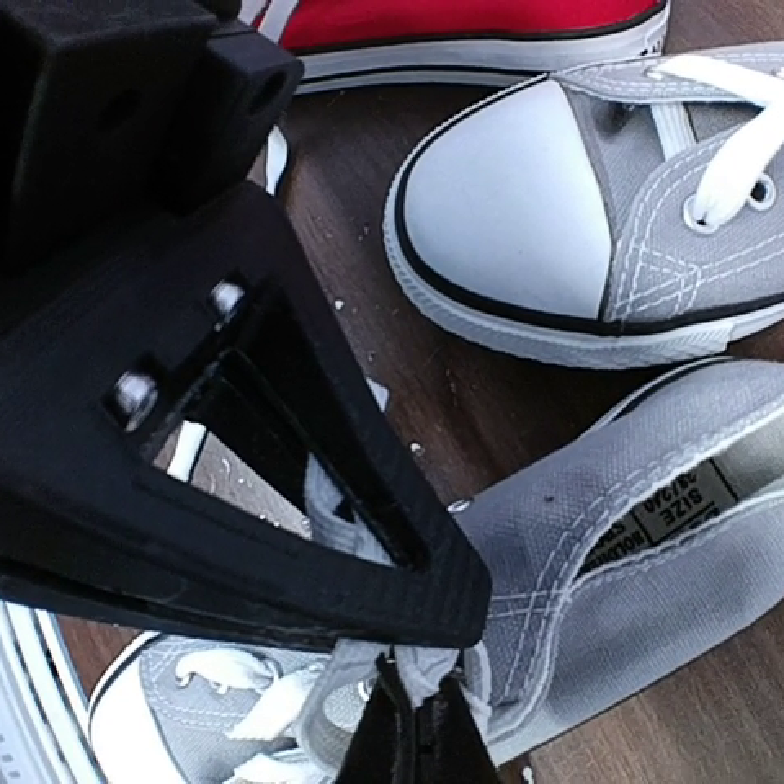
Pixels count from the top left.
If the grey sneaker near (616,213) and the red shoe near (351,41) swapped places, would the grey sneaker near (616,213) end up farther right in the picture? no
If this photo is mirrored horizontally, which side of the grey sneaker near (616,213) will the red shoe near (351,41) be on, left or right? right
